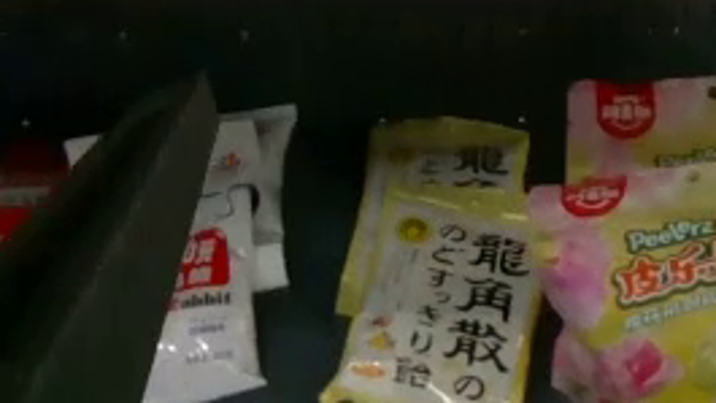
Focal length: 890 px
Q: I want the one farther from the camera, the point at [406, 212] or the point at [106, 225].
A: The point at [406, 212].
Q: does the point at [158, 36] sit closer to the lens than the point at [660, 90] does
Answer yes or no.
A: No.
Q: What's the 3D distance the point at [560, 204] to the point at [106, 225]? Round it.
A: 39cm.
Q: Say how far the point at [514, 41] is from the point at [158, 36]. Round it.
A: 29cm.
